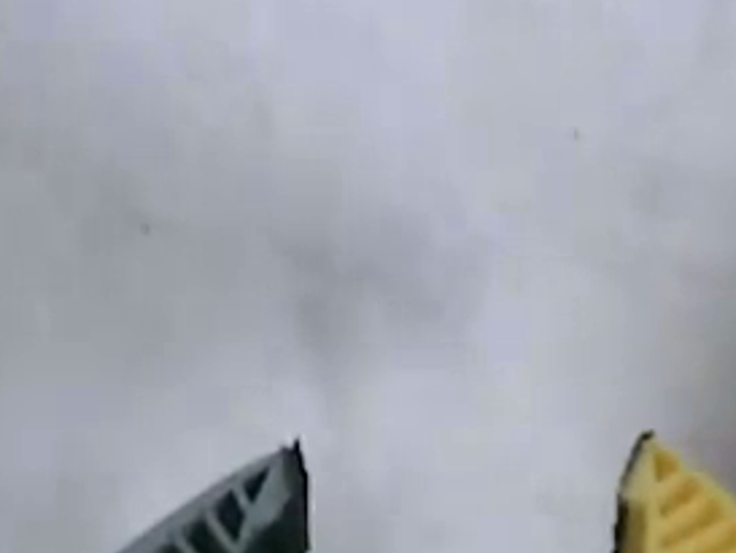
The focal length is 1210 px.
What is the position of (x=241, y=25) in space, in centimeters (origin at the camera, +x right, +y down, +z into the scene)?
(-1.5, -3.1, 15.0)

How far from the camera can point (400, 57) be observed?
149mm

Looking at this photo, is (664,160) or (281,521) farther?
(664,160)

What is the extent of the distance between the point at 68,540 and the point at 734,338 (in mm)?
87

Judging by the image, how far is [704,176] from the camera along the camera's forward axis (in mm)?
149

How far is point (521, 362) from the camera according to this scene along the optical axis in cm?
15.1

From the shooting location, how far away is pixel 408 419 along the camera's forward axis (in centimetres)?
15.1

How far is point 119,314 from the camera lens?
0.496 feet

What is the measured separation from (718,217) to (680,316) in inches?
0.52

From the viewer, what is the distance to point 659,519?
0.115 meters

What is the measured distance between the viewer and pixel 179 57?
0.491 ft

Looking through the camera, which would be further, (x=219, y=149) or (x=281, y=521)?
(x=219, y=149)

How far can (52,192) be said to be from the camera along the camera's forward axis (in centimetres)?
15.1

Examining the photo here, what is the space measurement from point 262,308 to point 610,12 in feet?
0.184

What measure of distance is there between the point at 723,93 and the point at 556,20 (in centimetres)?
2.2

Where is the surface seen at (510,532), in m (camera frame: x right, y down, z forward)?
(0.018, 0.032, 0.152)

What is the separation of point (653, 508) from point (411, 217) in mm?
50

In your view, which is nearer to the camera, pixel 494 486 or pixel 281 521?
pixel 281 521

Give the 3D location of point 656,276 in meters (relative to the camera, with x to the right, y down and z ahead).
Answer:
(0.036, 0.000, 0.150)

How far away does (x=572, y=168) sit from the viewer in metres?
0.150

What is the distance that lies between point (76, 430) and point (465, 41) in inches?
2.67
